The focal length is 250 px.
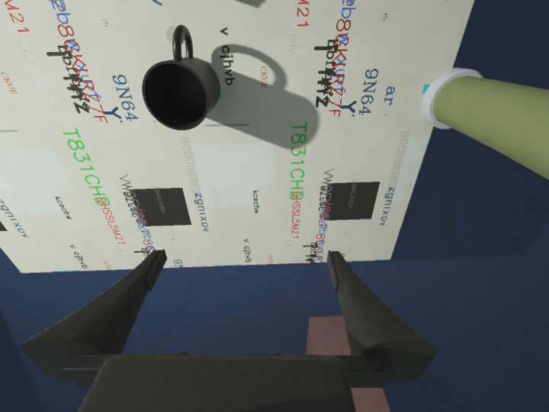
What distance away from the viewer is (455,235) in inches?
59.96

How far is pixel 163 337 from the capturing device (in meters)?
2.026

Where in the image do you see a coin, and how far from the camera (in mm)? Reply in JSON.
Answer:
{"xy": [170, 33], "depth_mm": 354}

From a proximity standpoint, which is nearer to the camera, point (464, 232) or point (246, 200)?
point (246, 200)

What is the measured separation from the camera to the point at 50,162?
17.88 inches

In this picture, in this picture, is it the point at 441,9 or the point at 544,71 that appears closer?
the point at 441,9

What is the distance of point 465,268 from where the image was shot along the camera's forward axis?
169.0 cm

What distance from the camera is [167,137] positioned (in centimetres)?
43.7

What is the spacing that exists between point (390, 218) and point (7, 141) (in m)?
0.738

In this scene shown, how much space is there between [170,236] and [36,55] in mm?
363

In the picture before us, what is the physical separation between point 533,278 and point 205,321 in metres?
2.390

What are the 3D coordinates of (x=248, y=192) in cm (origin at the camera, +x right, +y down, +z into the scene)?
(-5.3, -2.7, 50.2)

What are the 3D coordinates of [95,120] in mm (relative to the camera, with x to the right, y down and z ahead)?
(-298, -142, 418)

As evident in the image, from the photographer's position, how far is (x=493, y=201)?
139.3 cm

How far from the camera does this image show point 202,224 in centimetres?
54.1

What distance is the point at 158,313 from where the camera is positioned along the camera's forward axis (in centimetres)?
185.0

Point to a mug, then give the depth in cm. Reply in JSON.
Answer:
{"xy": [181, 87], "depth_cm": 39.0}

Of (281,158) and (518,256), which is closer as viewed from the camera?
(281,158)

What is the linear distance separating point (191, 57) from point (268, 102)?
0.128m
